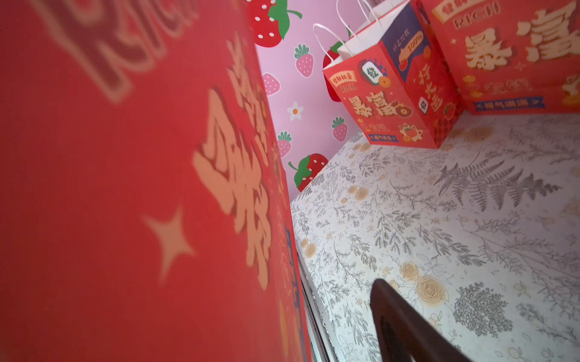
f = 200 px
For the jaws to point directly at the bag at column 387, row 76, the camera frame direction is up.
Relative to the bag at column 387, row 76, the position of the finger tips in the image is lower.
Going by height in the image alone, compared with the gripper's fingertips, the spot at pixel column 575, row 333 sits lower.
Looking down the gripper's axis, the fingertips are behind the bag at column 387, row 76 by 14.9 inches.
